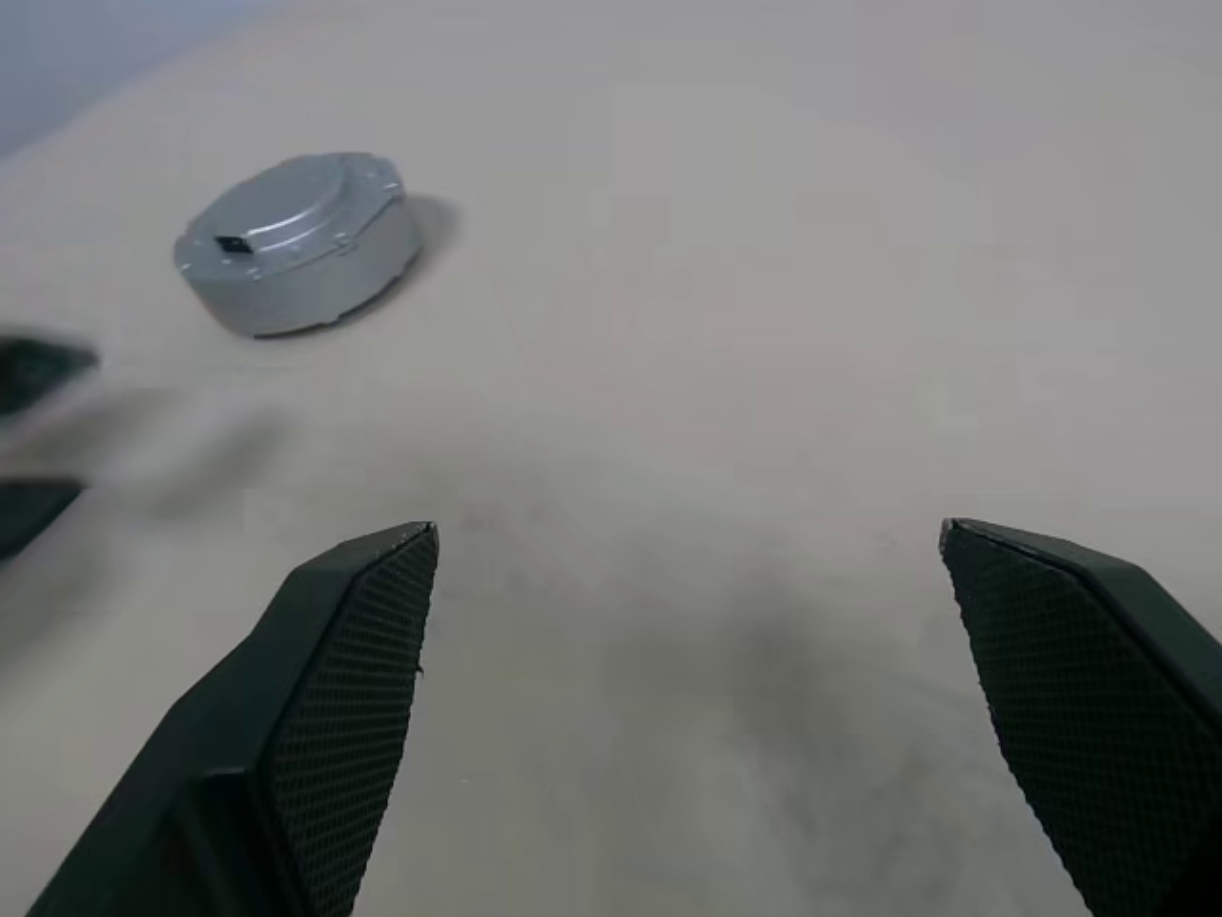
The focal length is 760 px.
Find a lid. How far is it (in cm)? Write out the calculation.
Pixel: (298, 239)
Opposite edges: (202, 299), (403, 190)
Apparent span = sqrt((403 - 202)^2 + (299 - 190)^2) = 229 px
Real span ≈ 8.9 cm
Depth = focal length * real span / apparent span = 760 * 8.9 / 229 = 29.5 cm
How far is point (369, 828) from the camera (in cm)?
7.6
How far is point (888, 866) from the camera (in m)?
0.135
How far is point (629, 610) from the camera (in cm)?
18.4
